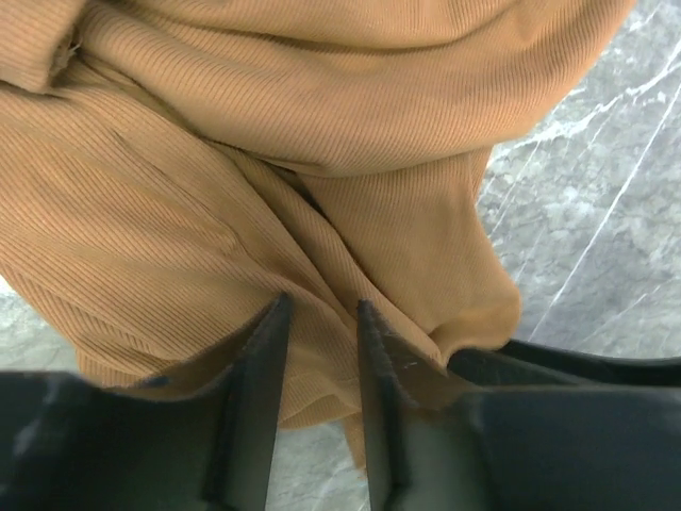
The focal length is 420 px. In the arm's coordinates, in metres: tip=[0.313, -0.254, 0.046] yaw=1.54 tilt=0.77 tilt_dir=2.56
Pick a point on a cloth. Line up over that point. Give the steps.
Cloth: pixel (211, 157)
Where the gripper would land: (314, 301)
Offset right in the picture ≈ -0.034 m
Offset up in the picture ≈ 0.052 m
Picture right, in the arm's axes = (cos(yaw), sin(yaw)) = (cos(1.54), sin(1.54)) = (0.031, 1.000)
Picture up, in the arm's axes = (-sin(yaw), cos(yaw)) = (-1.000, 0.031)
Move = offset right × picture right + offset up × picture up = -0.034 × (0.031, 1.000) + 0.052 × (-1.000, 0.031) = (-0.053, -0.032) m
New position = tip + move = (0.313, -0.254) + (-0.053, -0.032) = (0.260, -0.286) m
Distance to move = √((-0.053)² + (-0.032)²) = 0.062 m
Lined up to begin with (within 0.02 m)? 0.062 ≥ 0.02, so no
